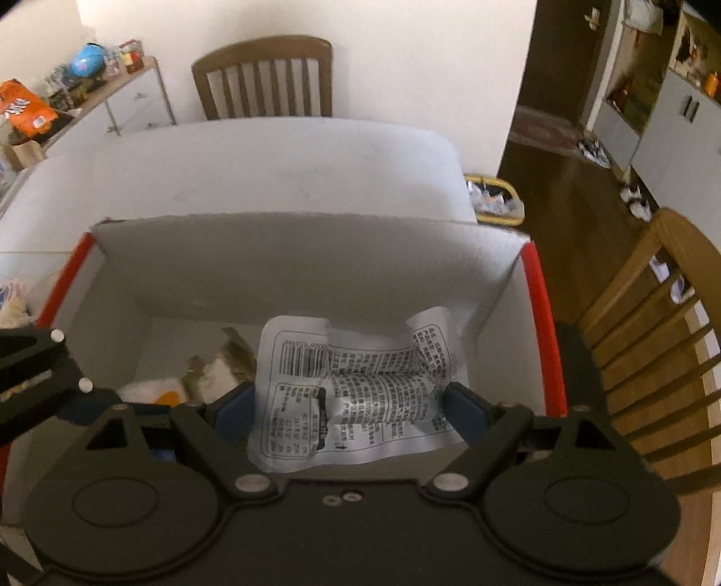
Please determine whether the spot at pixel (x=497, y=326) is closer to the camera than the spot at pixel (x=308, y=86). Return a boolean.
True
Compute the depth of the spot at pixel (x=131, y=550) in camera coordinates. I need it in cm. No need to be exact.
I'd say 3 cm.
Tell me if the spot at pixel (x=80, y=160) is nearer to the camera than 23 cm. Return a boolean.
False
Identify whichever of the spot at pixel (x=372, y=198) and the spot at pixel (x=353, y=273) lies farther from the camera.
The spot at pixel (x=372, y=198) is farther.
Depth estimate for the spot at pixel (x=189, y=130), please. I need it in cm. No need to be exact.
About 46 cm.
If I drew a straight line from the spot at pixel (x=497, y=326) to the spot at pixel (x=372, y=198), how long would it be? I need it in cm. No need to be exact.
It's about 20 cm.
